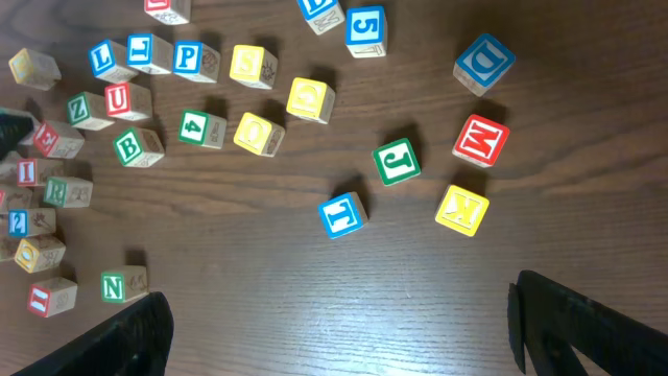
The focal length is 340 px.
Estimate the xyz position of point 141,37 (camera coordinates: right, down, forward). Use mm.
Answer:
(-185, -146, 328)

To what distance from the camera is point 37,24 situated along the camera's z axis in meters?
0.41

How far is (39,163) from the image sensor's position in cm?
37.2

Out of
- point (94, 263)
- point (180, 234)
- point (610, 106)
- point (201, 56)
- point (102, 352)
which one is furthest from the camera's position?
point (94, 263)

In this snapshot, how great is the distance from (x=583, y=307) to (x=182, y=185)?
0.35 meters

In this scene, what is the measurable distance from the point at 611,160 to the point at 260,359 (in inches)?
13.63

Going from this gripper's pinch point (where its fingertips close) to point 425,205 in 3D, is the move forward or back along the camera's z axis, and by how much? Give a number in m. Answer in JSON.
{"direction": "forward", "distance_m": 0.192}

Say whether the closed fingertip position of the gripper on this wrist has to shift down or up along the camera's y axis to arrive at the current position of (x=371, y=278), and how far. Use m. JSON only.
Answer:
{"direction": "down", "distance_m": 0.047}

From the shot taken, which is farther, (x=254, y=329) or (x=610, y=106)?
(x=254, y=329)

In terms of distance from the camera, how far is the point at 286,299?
0.32 m

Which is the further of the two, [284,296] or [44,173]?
[44,173]

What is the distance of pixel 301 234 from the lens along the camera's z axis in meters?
0.32

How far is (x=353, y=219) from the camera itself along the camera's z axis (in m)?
0.27

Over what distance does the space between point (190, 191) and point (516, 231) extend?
1.004 feet

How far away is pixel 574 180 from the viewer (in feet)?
0.84

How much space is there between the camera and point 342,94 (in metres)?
0.31

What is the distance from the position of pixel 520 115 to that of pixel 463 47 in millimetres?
72

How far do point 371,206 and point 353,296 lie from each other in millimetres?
83

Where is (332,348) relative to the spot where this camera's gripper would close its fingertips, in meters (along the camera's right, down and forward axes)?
(0.002, 0.114, 0.215)

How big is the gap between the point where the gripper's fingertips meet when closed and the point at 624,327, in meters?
0.06

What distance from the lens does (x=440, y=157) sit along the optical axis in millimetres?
283

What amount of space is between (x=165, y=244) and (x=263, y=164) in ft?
0.47

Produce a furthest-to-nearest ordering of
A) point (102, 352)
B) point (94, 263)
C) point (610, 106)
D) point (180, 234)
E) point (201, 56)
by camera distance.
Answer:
point (94, 263) → point (180, 234) → point (201, 56) → point (610, 106) → point (102, 352)

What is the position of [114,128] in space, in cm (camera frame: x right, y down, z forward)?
(-24.3, -6.4, 37.7)

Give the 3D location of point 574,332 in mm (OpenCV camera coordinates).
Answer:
(51, 31, 71)

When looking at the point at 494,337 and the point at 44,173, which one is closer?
the point at 494,337

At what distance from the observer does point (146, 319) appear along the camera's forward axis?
84mm
